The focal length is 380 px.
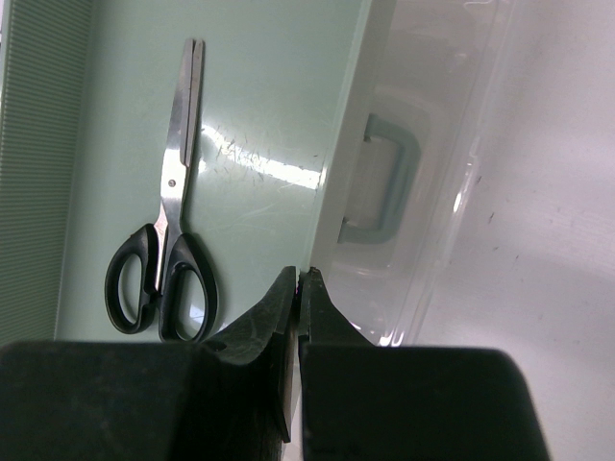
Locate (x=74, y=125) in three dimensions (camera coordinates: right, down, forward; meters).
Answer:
(-0.137, -0.058, 0.211)

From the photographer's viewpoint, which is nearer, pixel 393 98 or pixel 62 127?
pixel 62 127

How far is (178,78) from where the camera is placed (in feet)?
0.629

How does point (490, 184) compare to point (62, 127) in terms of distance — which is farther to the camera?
point (490, 184)

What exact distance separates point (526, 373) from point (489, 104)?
0.256 m

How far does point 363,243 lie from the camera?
372mm

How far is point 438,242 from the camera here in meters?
0.364

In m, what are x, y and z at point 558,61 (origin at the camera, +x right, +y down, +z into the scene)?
(0.210, -0.144, 0.322)

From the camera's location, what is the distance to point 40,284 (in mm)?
218

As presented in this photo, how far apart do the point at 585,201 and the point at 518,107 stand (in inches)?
4.01

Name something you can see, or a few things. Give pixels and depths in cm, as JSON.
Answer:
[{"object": "green handle", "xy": [401, 183], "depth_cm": 36.0}]

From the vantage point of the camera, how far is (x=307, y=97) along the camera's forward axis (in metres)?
0.178

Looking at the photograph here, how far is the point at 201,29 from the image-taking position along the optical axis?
0.189m

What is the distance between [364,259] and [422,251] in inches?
2.23

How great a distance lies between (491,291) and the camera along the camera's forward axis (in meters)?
0.359

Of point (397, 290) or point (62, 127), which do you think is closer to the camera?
point (62, 127)

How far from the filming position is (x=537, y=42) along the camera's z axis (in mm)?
325

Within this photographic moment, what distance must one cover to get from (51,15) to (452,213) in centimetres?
32.7
